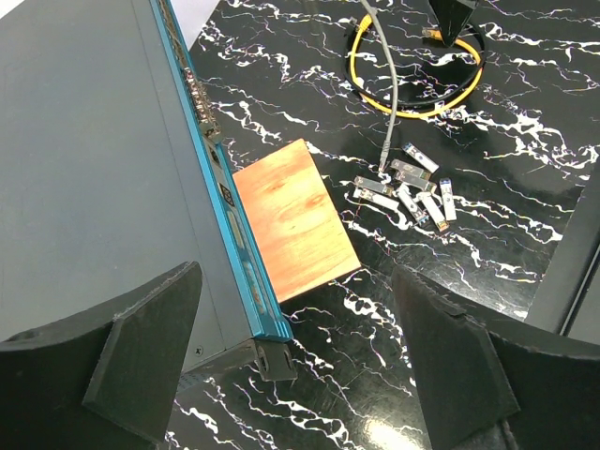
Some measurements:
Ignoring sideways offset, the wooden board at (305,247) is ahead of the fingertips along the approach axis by 236 mm.
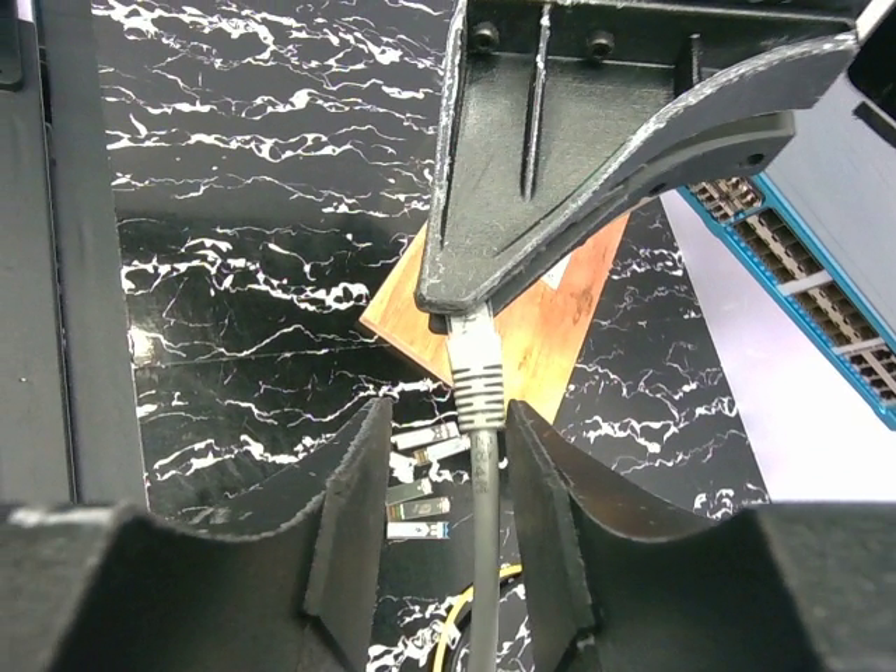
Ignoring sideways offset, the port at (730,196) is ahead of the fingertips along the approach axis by 178 mm.
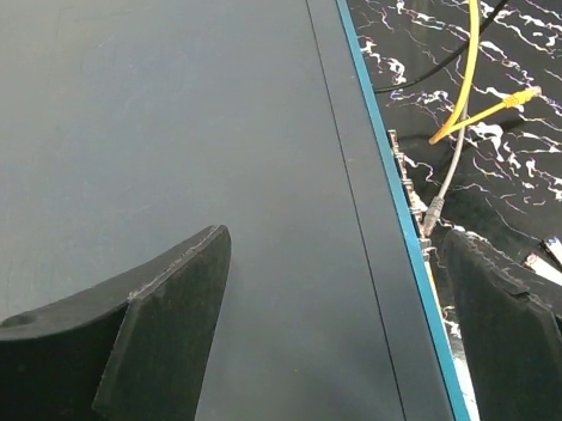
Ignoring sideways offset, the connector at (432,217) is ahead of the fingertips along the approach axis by 225 mm.
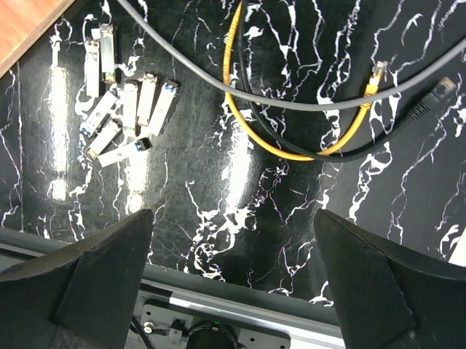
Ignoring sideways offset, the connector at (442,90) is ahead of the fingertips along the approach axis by 153 mm.
